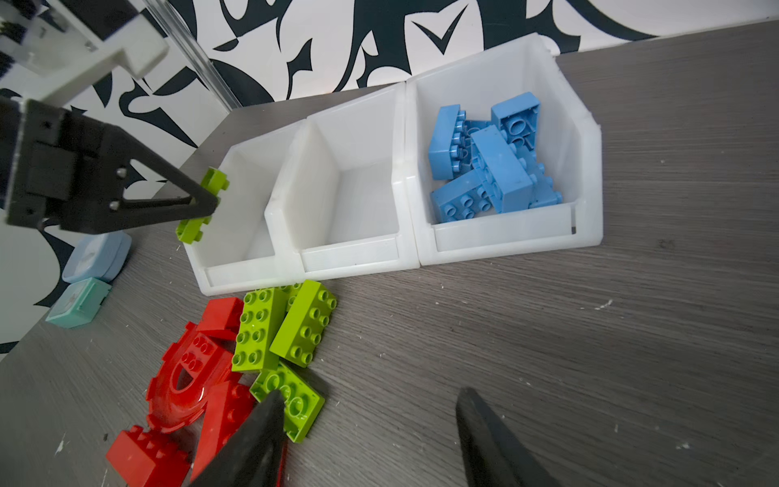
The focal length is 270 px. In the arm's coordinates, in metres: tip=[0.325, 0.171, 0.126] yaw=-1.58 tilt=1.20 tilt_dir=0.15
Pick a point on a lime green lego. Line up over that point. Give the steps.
Lime green lego: pixel (298, 337)
Where the gripper would land: (438, 442)
Offset right in the image ≈ -0.097 m
Offset up in the image ≈ 0.069 m
Image right, in the arm's axes = (cos(yaw), sin(yaw)) = (cos(-1.58), sin(-1.58)) = (-0.009, -1.000)
Image up, in the arm's axes = (-sin(yaw), cos(yaw)) = (1.000, -0.009)
Move = offset right × image right + offset up × image up = -0.097 × (-0.009, -1.000) + 0.069 × (1.000, -0.009) = (0.070, 0.096) m
New position = tip + move = (0.325, 0.171) + (0.070, 0.096) = (0.395, 0.267) m
Length of the move = √(0.070² + 0.096²) = 0.119 m
Lined up already (within 0.02 m)? 0.119 ≥ 0.02, so no
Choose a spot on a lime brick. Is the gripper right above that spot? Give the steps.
Lime brick: pixel (263, 303)
Where the gripper would land: (438, 442)
Offset right in the image ≈ -0.128 m
Offset up in the image ≈ 0.098 m
Image right, in the arm's axes = (cos(yaw), sin(yaw)) = (cos(-1.58), sin(-1.58)) = (-0.009, -1.000)
Image up, in the arm's axes = (-sin(yaw), cos(yaw)) = (1.000, -0.009)
Move = offset right × image right + offset up × image up = -0.128 × (-0.009, -1.000) + 0.098 × (1.000, -0.009) = (0.099, 0.127) m
New position = tip + move = (0.325, 0.171) + (0.099, 0.127) = (0.424, 0.298) m
Length of the move = √(0.099² + 0.127²) = 0.161 m
Lined up (within 0.02 m)? 0.161 ≥ 0.02, so no
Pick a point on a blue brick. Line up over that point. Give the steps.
Blue brick: pixel (447, 143)
Where the gripper would land: (438, 442)
Offset right in the image ≈ 0.055 m
Offset up in the image ≈ 0.192 m
Image right, in the arm's axes = (cos(yaw), sin(yaw)) = (cos(-1.58), sin(-1.58)) = (-0.009, -1.000)
Image up, in the arm's axes = (-sin(yaw), cos(yaw)) = (1.000, -0.009)
Move = offset right × image right + offset up × image up = 0.055 × (-0.009, -1.000) + 0.192 × (1.000, -0.009) = (0.192, -0.057) m
New position = tip + move = (0.325, 0.171) + (0.192, -0.057) = (0.517, 0.114) m
Length of the move = √(0.192² + (-0.057)²) = 0.200 m
Lined up already (within 0.02 m)? 0.200 ≥ 0.02, so no
